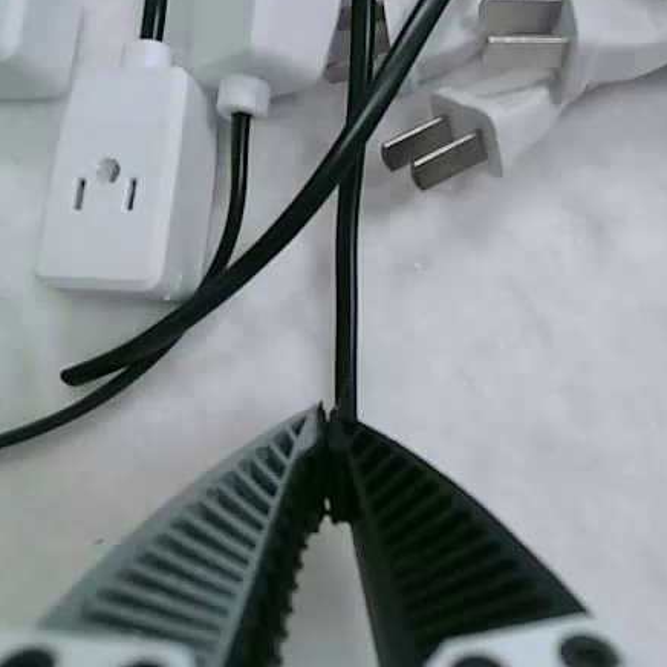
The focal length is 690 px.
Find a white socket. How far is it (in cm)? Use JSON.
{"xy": [121, 184], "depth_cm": 12.6}
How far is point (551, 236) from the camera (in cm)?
12.6
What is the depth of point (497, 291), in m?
0.13
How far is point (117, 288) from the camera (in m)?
0.12
